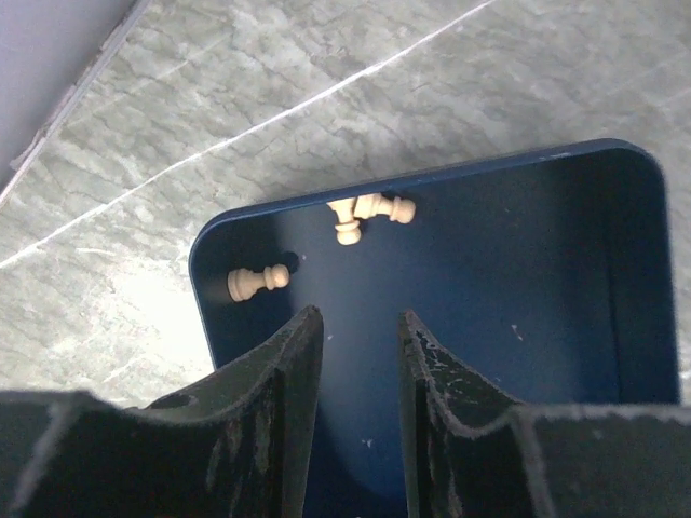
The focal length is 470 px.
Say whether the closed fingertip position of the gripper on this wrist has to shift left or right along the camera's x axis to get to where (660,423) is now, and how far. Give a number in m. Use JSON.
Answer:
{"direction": "right", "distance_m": 0.019}

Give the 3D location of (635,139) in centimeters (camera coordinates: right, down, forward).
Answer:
(14.1, -5.8, 21.6)

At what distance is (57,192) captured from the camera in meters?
0.24

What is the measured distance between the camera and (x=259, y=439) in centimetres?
7.4

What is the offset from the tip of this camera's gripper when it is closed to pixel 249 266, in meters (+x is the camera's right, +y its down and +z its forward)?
(-0.051, -0.015, 0.084)

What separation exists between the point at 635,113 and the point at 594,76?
2.7 cm

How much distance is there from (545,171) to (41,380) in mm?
284

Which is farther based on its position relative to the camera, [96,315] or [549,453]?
[96,315]

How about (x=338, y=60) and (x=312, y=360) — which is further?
(x=338, y=60)

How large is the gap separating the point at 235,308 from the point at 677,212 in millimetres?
222

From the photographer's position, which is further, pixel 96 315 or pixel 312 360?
pixel 96 315

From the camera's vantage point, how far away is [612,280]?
0.23m

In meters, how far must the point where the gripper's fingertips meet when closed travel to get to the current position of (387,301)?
0.09

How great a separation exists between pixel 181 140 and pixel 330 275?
0.10 m

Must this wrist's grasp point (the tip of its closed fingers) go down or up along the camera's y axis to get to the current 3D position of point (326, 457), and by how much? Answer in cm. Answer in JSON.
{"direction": "down", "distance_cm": 8.9}

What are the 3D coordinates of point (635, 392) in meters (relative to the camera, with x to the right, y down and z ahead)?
(0.143, 0.066, 0.219)

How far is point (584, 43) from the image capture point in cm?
21.0

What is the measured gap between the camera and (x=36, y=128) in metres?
0.24

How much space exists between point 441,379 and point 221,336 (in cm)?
13.3

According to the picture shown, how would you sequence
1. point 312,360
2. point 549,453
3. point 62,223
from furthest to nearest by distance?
point 62,223, point 312,360, point 549,453

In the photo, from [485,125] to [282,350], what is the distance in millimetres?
164

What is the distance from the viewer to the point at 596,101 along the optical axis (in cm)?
21.4

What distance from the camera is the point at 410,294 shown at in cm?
23.5

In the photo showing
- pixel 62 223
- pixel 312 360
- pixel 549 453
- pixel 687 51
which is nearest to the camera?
pixel 549 453

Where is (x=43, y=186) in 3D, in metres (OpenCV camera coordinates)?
(-0.149, -0.036, 0.239)

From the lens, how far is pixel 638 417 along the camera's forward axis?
3.3cm

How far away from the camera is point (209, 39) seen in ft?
0.73
